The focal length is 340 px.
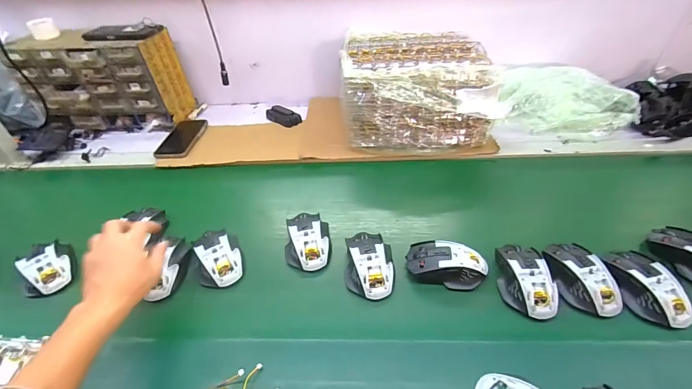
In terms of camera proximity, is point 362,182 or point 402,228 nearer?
point 402,228

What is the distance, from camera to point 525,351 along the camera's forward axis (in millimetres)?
467

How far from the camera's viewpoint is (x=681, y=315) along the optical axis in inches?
17.13

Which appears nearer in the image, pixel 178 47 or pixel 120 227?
pixel 120 227

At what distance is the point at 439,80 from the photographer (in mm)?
652

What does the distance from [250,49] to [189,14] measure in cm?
16.6

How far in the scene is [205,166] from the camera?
0.77 meters

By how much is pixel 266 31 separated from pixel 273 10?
0.174ft

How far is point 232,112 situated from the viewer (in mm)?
944

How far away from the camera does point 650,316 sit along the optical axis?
447 mm

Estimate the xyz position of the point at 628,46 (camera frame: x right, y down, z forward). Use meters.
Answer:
(0.724, -0.379, 0.876)

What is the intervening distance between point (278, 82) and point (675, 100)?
1.02 metres

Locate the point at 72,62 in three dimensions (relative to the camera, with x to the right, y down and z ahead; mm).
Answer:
(-599, -291, 749)

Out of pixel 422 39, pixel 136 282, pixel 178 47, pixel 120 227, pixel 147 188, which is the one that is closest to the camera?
pixel 136 282

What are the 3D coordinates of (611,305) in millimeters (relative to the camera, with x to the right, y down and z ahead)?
(355, 149, 457)

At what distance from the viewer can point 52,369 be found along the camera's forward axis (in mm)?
305

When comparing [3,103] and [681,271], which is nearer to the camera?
[681,271]

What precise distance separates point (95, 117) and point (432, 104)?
0.83 metres

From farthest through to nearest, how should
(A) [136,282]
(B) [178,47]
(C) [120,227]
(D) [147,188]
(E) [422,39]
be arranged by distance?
1. (B) [178,47]
2. (E) [422,39]
3. (D) [147,188]
4. (C) [120,227]
5. (A) [136,282]

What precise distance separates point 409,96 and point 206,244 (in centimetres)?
44.5

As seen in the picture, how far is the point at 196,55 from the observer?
0.92m

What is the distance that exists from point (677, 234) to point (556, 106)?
0.38m

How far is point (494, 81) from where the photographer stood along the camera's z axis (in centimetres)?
65.0
